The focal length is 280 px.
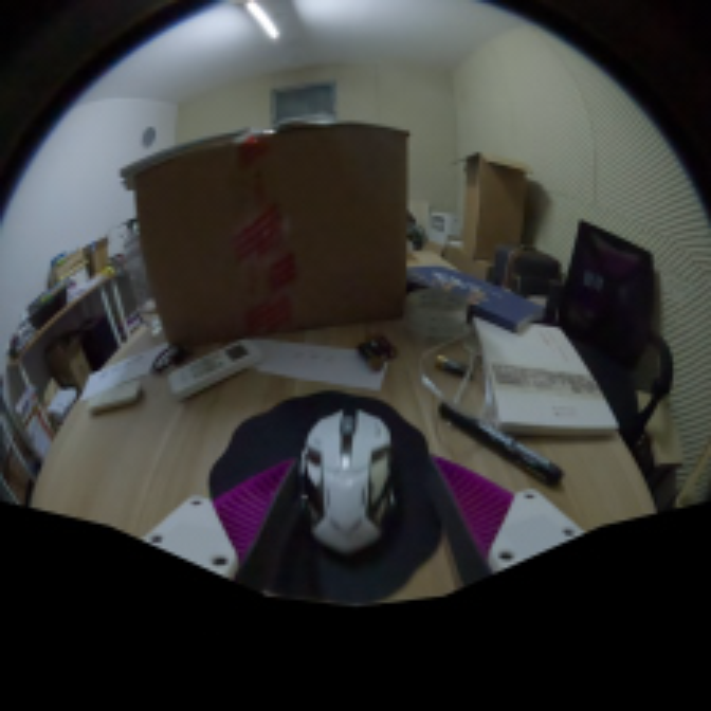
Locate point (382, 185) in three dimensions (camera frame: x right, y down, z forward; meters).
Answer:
(0.037, -0.237, 0.336)

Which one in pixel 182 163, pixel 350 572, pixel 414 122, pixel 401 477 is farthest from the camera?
pixel 414 122

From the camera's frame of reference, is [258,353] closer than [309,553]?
No

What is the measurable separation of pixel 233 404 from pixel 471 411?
264 millimetres

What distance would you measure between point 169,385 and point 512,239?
2146 millimetres

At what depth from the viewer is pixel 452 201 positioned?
3.16 meters

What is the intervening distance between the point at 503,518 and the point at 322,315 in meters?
0.39

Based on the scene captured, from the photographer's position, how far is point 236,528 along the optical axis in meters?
0.08

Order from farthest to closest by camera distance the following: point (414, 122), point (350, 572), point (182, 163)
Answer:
point (414, 122) → point (182, 163) → point (350, 572)

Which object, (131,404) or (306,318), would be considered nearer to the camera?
(131,404)

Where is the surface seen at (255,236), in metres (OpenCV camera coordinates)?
(-0.138, -0.162, 0.339)

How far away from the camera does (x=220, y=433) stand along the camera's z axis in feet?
0.84

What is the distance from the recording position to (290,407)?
0.945 feet

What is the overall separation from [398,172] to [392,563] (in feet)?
1.45

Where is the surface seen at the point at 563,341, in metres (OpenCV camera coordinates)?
(0.338, -0.022, 0.358)

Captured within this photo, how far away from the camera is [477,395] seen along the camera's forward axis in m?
0.29

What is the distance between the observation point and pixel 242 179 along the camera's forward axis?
0.953 feet

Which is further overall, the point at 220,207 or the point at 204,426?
the point at 220,207

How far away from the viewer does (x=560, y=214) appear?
1.26 meters

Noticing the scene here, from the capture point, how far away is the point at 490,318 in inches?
15.96

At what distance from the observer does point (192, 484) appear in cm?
20.1

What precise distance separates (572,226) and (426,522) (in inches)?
73.61

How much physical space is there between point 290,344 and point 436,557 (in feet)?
1.10
